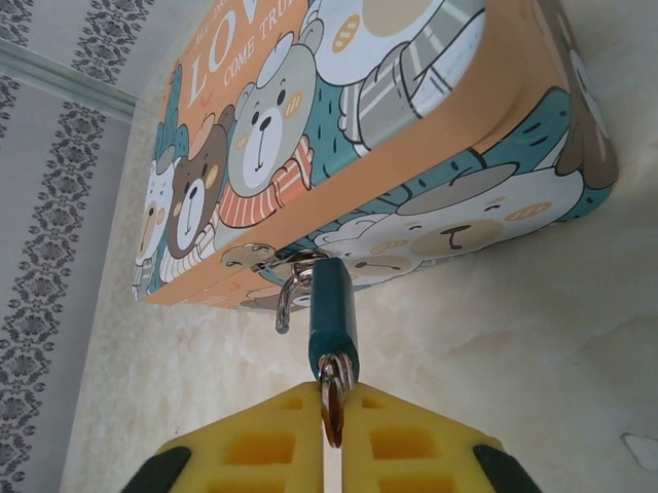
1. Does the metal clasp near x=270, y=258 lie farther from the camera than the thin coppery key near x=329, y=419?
Yes
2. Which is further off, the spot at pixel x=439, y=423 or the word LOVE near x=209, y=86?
The word LOVE near x=209, y=86
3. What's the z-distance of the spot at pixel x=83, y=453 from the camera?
18.8 in
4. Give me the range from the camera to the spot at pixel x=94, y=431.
18.2 in
